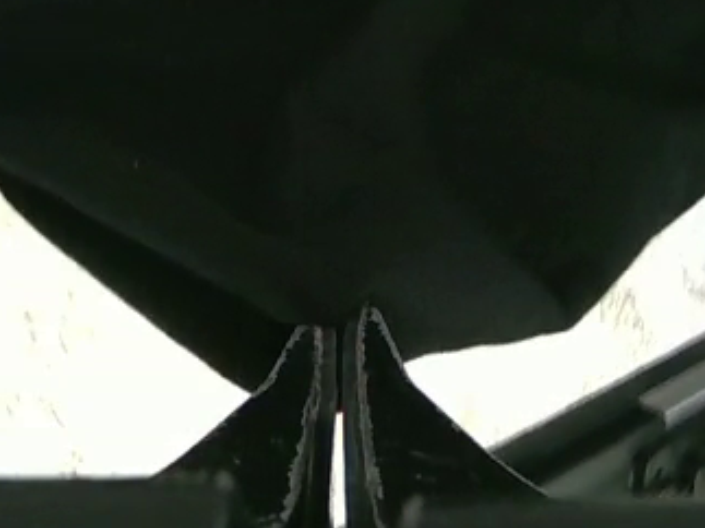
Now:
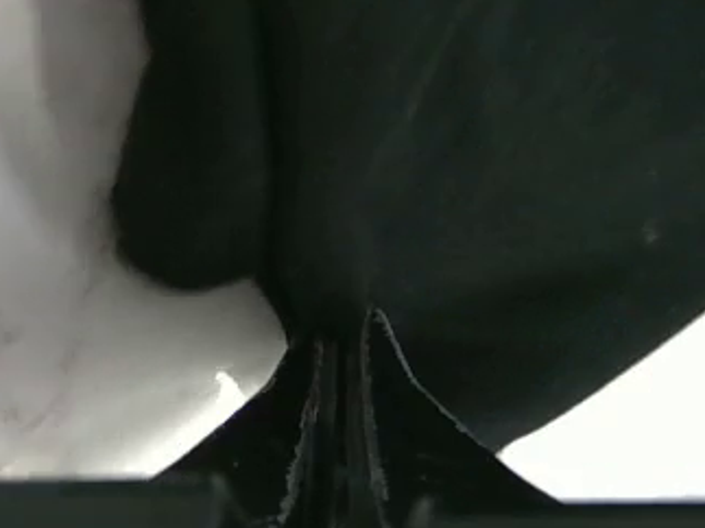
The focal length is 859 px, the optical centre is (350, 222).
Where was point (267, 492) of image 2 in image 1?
on the gripper
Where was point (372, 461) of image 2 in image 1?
on the gripper
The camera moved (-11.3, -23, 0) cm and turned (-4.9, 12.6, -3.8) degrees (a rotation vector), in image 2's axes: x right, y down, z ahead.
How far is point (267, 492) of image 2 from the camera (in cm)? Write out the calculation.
Same point in image 1: it moves with the camera, so can't triangulate
Depth by eye ≈ 7.8 cm
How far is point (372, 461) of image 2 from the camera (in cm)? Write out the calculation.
Same point in image 1: it moves with the camera, so can't triangulate
Depth by eye ≈ 8.8 cm
